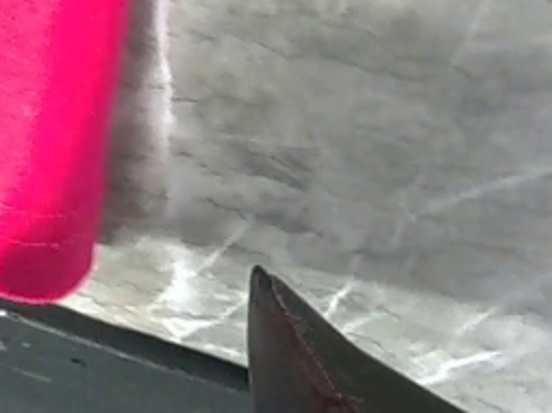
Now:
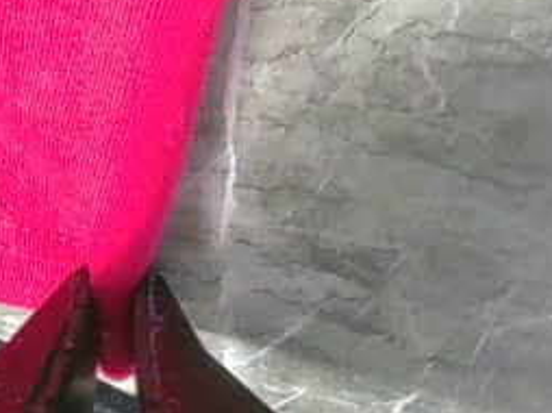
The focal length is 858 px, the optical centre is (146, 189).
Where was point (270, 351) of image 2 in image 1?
[216, 259]
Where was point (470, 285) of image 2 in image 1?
[384, 175]
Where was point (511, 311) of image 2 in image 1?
[422, 197]
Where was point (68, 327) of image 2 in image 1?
on the gripper
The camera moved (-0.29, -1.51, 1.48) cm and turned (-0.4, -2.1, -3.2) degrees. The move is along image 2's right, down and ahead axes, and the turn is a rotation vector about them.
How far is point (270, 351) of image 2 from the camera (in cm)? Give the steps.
Match in image 1: (216, 259)
Lens distortion: small
Without the rotation = (216, 259) rotated by (0.4, 2.1, 3.2) degrees = (244, 258)
Shift in y = 258 − 351 = -93 px
Pixels from centre = 258 − 189 = 69 px
Depth = (focal length × move down − pixels from centre × move ahead) ÷ shift = (858 × (-1.51) − 69 × 1.48) ÷ (-93) = (-1295.58 − 102.12) ÷ (-93) = -1397.7 ÷ (-93) = 15.0 cm
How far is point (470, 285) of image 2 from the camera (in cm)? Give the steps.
Match in image 1: (384, 175)
Lens distortion: small
Without the rotation = (384, 175) rotated by (0.4, 2.1, 3.2) degrees = (419, 183)
Shift in y = 183 − 285 = -102 px
Pixels from centre = 183 − 189 = -6 px
Depth = (focal length × move down − pixels from centre × move ahead) ÷ shift = (858 × (-1.51) − (-6) × 1.48) ÷ (-102) = (-1295.58 − (-8.88)) ÷ (-102) = -1286.7 ÷ (-102) = 12.6 cm
